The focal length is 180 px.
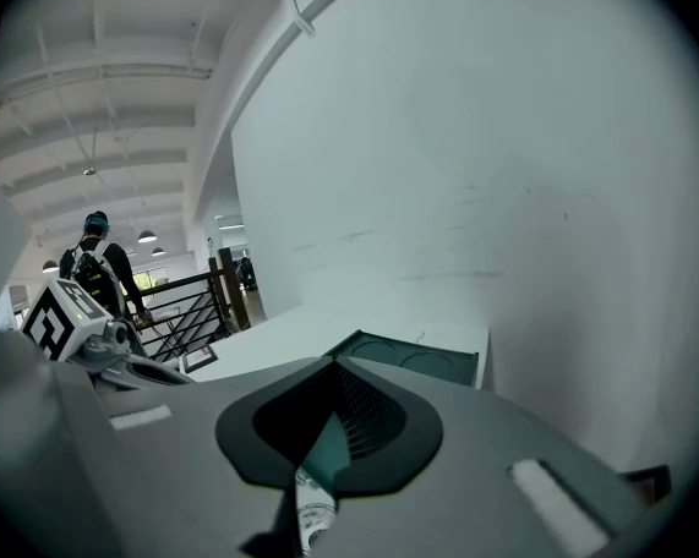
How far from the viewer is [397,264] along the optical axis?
549mm

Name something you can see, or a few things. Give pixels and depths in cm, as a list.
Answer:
- box (419, 359): 29.1 cm

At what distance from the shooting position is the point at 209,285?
95.08 inches

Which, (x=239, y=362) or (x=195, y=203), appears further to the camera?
(x=195, y=203)

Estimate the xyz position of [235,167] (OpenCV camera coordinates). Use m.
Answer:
(-0.876, -0.866, 1.136)

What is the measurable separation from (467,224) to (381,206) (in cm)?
24.4

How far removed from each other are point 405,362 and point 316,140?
0.776 m

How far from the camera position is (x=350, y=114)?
18.89 inches

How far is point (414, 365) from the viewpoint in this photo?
0.281m

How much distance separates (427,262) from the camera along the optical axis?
486mm

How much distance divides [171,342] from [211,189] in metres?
2.376

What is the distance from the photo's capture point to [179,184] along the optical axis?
120.26 inches

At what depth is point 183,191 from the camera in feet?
10.756

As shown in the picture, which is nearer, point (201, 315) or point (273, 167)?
point (273, 167)

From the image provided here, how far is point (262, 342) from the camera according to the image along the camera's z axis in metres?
0.596

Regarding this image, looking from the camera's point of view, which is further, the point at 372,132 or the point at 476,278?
the point at 372,132

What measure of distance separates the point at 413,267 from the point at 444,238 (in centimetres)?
12.1

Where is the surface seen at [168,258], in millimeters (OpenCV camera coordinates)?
(-4343, -427, 3277)
